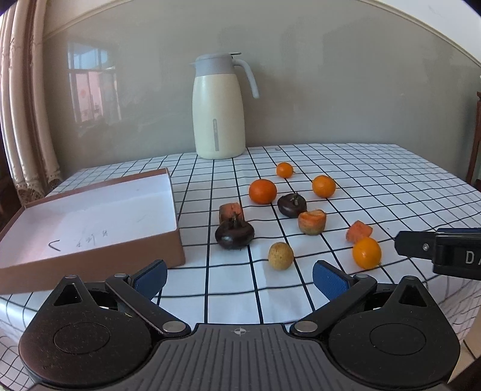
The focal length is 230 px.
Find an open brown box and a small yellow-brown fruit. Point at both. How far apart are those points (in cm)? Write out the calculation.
Open brown box: at (90, 210), depth ≈ 34.8 cm
Small yellow-brown fruit: at (280, 255), depth ≈ 21.3 cm
Gap across the image ≈ 31.9 cm
Depth gap = 34.8 − 21.3 = 13.5 cm
Straight-line distance = √(gap across the image² + depth gap²) = √(31.9² + 13.5²) = 34.6 cm
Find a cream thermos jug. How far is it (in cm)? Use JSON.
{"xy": [219, 108], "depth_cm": 49.1}
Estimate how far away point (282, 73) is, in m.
0.562
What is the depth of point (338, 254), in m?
0.234
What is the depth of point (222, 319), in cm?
17.5
